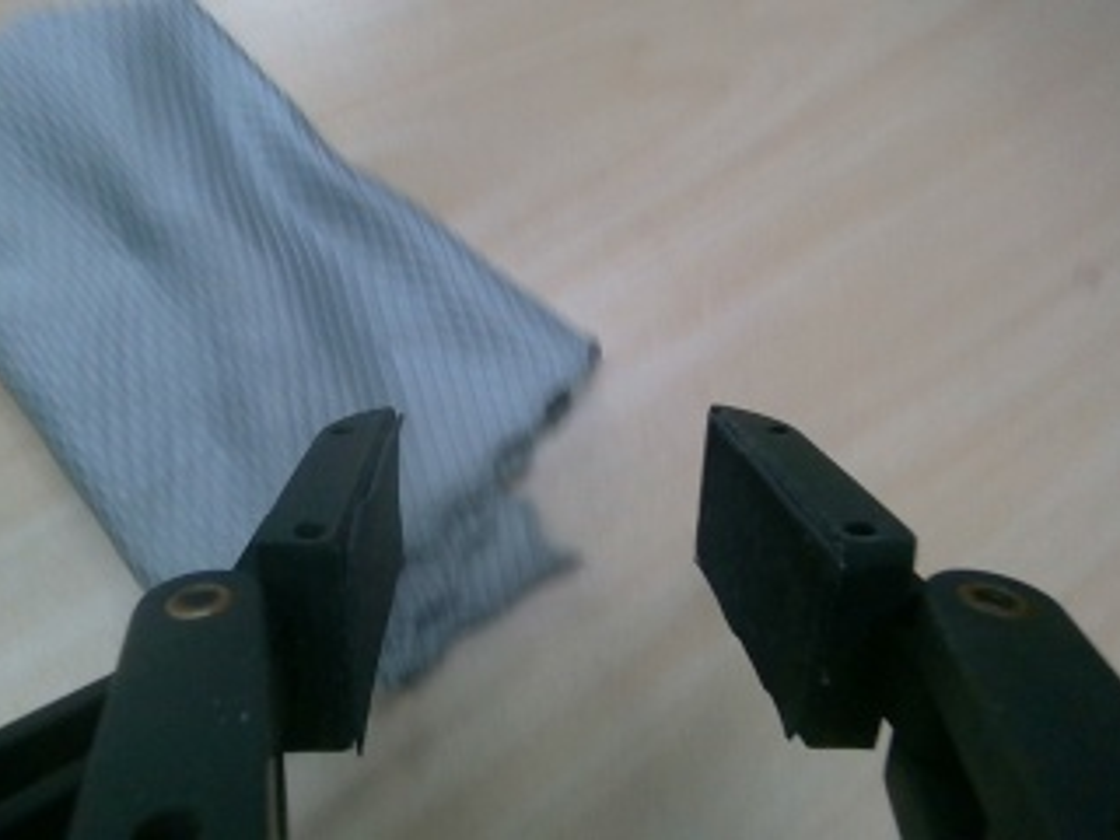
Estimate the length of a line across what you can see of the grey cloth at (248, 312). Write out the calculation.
Real size ≈ 8.2 cm
Edge pixels: (56, 453), (401, 201)
Apparent size = √((401 - 56)² + (453 - 201)²) = 427 px
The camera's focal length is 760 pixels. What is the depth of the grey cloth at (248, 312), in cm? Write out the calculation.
Depth = focal length · real size / apparent size = 760 · 8.2 / 427 = 14.6 cm
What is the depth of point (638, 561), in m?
0.14
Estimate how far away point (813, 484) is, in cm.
7.8
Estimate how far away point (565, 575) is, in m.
0.13
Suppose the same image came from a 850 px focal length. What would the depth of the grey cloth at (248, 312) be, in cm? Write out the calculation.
Depth = focal length · real size / apparent size = 850 · 8.2 / 427 = 16.3 cm
